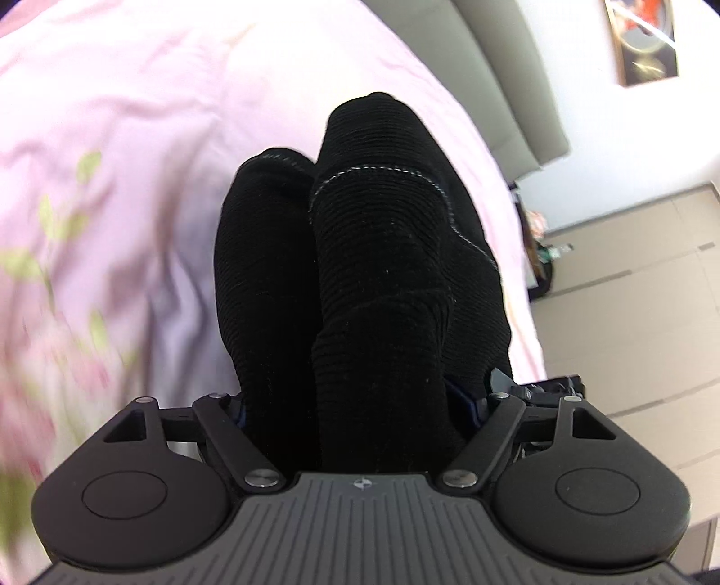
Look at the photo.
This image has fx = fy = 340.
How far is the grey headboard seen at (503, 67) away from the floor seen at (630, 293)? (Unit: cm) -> roughly 151.5 centimeters
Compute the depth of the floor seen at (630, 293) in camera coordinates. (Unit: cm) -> roughly 156.4 centimeters
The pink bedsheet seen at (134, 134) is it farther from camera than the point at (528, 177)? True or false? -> false
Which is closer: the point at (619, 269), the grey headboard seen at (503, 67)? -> the grey headboard seen at (503, 67)
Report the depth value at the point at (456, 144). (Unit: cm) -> roughly 80.1 centimeters
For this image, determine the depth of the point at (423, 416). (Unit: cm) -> roughly 8.6 centimeters
